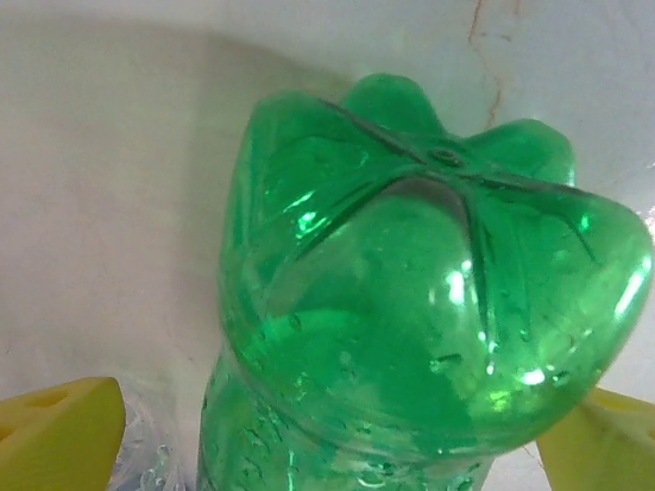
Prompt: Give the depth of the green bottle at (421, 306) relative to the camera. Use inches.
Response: 2.6 inches.

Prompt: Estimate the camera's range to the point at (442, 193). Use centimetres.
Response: 6.6 centimetres.

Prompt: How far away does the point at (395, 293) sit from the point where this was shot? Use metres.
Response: 0.065 metres.

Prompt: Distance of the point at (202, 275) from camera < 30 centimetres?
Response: Yep.

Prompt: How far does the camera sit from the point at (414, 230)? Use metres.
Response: 0.065 metres.

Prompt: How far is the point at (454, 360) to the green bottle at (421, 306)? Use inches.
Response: 0.4 inches.

